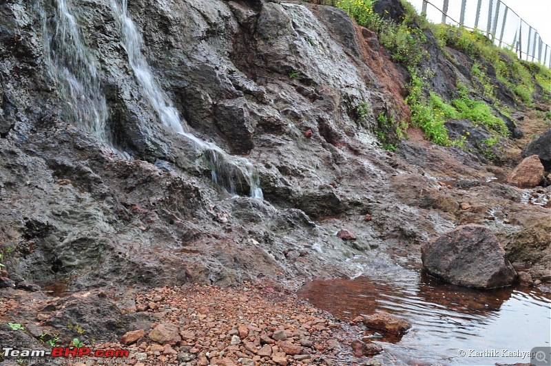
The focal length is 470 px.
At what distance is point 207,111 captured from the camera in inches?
318

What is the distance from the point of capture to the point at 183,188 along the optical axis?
5668 millimetres

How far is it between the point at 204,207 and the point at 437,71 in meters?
13.3

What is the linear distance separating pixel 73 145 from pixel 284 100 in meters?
4.80

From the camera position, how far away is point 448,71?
17219mm

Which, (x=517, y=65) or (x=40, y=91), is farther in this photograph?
(x=517, y=65)

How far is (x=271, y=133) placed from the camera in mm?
8430

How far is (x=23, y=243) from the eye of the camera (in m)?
4.19

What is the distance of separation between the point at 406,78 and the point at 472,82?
4.56 m

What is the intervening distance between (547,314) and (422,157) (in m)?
7.65

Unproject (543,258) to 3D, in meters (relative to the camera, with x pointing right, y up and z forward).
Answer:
(3.53, -0.99, 6.19)

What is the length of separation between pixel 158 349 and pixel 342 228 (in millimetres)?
4475

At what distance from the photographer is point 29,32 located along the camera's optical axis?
19.7 ft

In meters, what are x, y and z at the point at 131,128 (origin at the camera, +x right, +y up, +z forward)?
(-2.02, 0.76, 6.59)

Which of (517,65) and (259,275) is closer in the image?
(259,275)

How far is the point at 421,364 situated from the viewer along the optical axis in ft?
11.1

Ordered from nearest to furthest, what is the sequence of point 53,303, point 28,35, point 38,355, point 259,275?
point 38,355 < point 53,303 < point 259,275 < point 28,35

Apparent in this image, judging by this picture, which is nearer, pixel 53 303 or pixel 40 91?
pixel 53 303

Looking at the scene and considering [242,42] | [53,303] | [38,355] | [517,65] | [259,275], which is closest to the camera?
[38,355]

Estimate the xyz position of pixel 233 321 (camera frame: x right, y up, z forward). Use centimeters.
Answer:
(-33, -107, 361)

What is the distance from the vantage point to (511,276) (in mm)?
5598

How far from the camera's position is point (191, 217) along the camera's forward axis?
5625mm

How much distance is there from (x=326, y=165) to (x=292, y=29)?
415 centimetres
